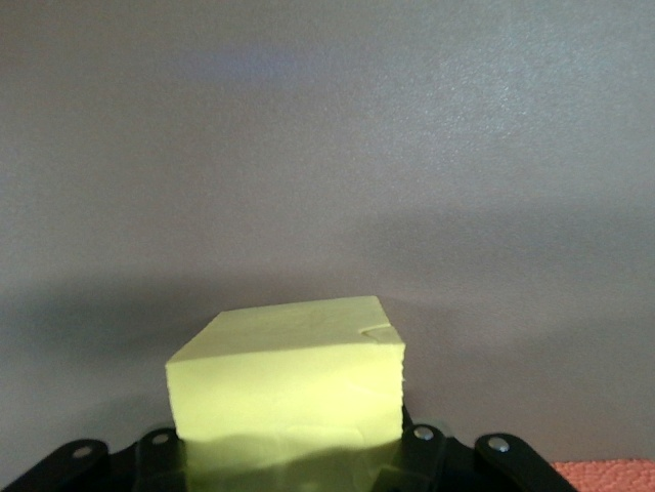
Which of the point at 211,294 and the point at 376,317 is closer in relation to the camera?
the point at 376,317

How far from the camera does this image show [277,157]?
159 mm

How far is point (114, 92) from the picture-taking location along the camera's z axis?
156 mm

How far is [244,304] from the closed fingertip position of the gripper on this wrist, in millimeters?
44

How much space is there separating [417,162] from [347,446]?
0.107m

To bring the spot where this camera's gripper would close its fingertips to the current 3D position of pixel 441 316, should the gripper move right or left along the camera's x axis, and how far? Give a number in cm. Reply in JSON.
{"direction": "right", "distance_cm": 5.8}

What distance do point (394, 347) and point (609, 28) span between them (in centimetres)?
15.3

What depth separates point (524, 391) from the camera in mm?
170

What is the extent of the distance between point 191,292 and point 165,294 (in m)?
0.011

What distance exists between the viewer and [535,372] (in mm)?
169

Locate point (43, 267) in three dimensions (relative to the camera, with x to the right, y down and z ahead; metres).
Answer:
(-0.120, 0.008, 0.164)

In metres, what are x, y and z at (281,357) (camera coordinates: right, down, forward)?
(-0.013, 0.029, 0.103)

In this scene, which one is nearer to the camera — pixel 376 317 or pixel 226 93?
pixel 376 317

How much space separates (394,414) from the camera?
4.22 inches

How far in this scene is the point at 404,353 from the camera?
168 mm

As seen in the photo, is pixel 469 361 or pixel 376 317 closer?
pixel 376 317

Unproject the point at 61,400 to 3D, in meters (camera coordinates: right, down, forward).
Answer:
(-0.116, 0.066, 0.170)

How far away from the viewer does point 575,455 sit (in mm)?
173

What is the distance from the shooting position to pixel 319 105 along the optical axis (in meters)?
0.156

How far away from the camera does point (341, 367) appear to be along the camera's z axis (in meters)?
0.104

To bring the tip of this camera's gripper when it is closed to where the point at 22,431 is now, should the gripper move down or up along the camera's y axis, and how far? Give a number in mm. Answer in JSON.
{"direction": "down", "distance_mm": 20}

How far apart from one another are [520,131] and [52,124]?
187mm

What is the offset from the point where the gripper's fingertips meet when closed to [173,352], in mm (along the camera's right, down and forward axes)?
(-56, -15, 4)

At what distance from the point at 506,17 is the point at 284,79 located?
0.295ft
